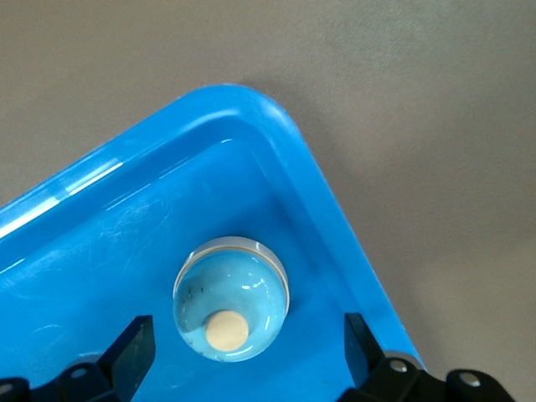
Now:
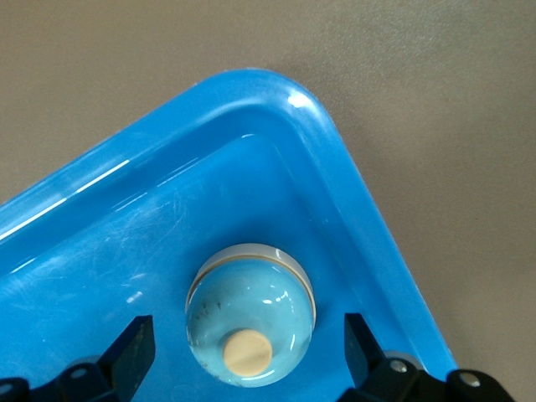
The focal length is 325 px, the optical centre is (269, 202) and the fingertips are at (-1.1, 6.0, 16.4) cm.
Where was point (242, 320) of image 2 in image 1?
[222, 303]
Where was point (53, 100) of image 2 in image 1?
[49, 109]
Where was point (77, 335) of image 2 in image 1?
[76, 321]
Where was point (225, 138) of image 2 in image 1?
[207, 143]
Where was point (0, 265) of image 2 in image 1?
[1, 260]
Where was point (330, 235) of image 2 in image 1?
[301, 229]
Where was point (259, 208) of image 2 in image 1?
[238, 205]
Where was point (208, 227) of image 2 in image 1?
[193, 222]
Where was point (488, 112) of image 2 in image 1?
[439, 119]
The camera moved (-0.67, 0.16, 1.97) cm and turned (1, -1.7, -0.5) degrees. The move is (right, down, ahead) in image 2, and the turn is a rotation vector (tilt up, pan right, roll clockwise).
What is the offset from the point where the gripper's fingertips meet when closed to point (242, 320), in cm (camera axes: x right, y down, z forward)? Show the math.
Same point in image 1: (222, 303)
Lens distortion: small
With the camera's turn undone = (222, 303) rotated by (-1, 1.7, 0.5) degrees = (231, 308)
Disparity in y = 308 - 320 = -12 px
Pixels from centre = 308 - 202 = 106 px
Depth = (focal length · move down - pixels from centre · move ahead) / disparity = (325 · 0.16 - 106 · 1.97) / (-12) = (52 - 208.82) / (-12) = -156.82 / (-12) = 13.1 cm
Right of the camera = (x - centre x) · depth / focal length = (242 - 269) · 13.1 / 325 = -1.1 cm
Down from the camera = (y - centre y) · depth / focal length = (320 - 202) · 13.1 / 325 = 4.8 cm
Offset = (right, down, depth) - fingertips = (-1.1, 4.8, 13.1) - (-1.1, 6.0, 16.4) = (0.0, -1.2, -3.3) cm
Is that point where the fingertips would close? maybe
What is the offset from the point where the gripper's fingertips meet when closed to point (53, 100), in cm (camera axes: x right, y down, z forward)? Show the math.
Same point in image 1: (49, 109)
Lens distortion: small
With the camera's turn undone = (49, 109) rotated by (-1, 1.7, 0.5) degrees = (65, 115)
Disparity in y = 115 - 100 = 15 px
Pixels from centre = 115 - 202 = -87 px
Depth = (focal length · move down - pixels from centre · move ahead) / disparity = (325 · 0.16 - (-87) · 1.97) / 15 = (52 - (-171.39)) / 15 = 223.39 / 15 = 14.9 cm
Right of the camera ≈ -10.1 cm
Down from the camera ≈ -4.7 cm
Offset = (right, down, depth) - fingertips = (-10.1, -4.7, 14.9) - (-1.1, 6.0, 16.4) = (-9.0, -10.7, -1.5) cm
Is that point where the fingertips would close? no
